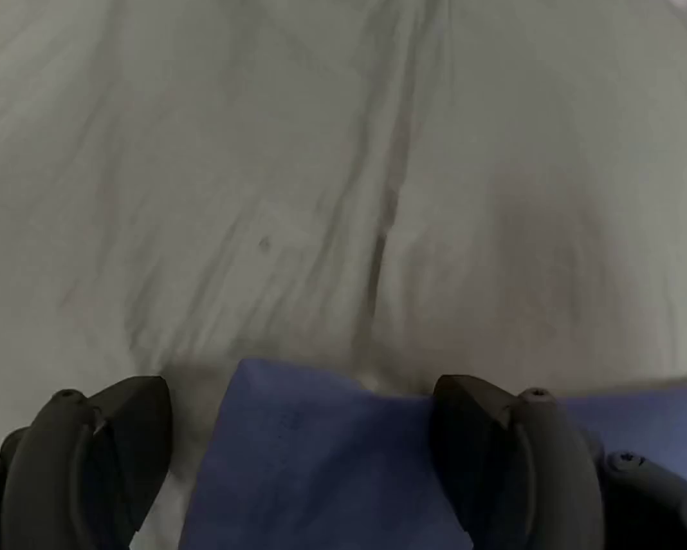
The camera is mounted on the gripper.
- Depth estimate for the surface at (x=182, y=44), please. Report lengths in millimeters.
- Roughly 139 mm.
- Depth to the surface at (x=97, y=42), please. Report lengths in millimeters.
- It's about 134 mm away.
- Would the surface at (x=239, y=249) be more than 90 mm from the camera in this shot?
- Yep.
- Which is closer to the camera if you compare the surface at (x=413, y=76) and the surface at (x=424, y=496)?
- The surface at (x=424, y=496) is closer.
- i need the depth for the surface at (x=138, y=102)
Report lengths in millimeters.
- 125 mm from the camera.
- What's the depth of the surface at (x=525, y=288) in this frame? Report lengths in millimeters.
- Its depth is about 124 mm.
